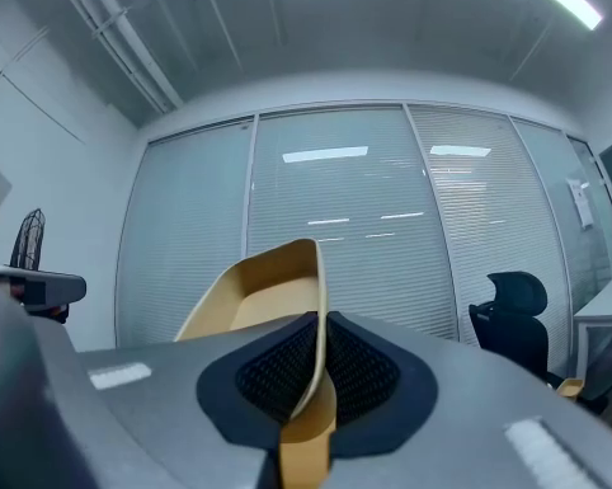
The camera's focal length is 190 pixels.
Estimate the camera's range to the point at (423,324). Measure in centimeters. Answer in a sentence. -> From the viewpoint of this photo, the point at (423,324) is 79.6 centimetres away.
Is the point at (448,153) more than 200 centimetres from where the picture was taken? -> No
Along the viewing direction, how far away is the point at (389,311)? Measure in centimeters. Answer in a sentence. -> The point at (389,311) lies at roughly 83.6 centimetres from the camera.
